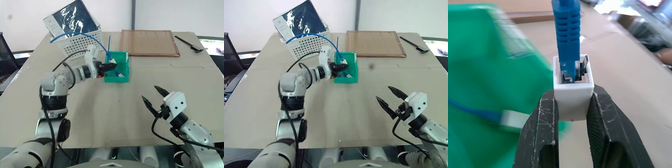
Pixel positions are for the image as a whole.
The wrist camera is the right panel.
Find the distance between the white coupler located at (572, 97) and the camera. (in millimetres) 78
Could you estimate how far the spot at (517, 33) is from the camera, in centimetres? 18.8
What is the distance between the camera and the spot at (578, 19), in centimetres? 6.3
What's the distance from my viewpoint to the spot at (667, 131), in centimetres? 31.7
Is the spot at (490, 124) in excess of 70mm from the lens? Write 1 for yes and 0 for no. 1
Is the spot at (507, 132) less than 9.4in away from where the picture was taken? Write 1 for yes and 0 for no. 1
